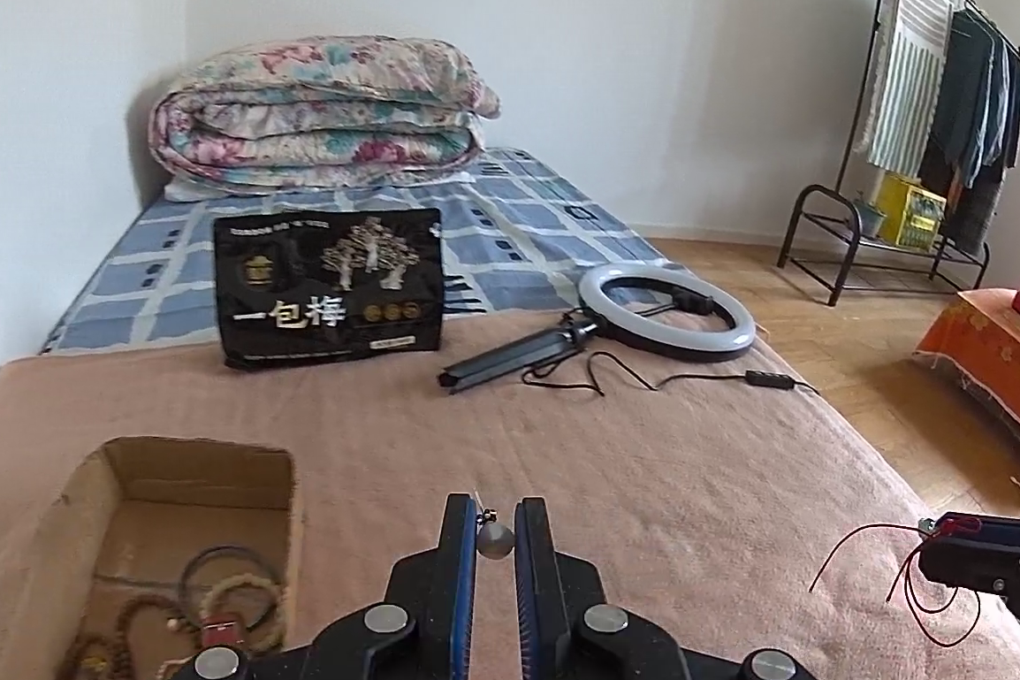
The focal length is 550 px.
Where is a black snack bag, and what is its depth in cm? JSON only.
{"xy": [304, 285], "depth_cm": 51.4}
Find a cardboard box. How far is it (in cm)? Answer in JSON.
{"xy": [142, 504], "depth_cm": 35.9}
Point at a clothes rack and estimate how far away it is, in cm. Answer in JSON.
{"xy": [844, 225], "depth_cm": 174.6}
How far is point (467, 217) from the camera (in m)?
1.009
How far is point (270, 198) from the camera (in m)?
1.016
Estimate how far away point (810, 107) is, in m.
1.803
